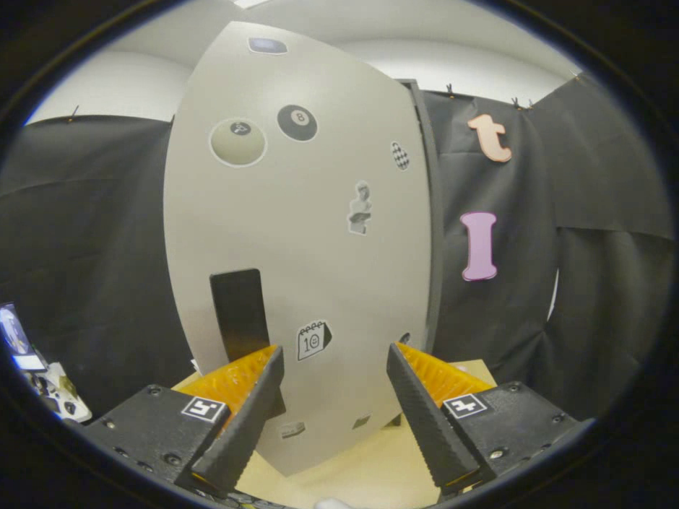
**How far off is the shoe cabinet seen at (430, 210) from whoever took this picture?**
I'd say 37.1 centimeters.

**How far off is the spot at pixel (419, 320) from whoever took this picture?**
I'd say 37.7 centimeters.

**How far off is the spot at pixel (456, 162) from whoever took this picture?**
I'd say 82.7 centimeters.

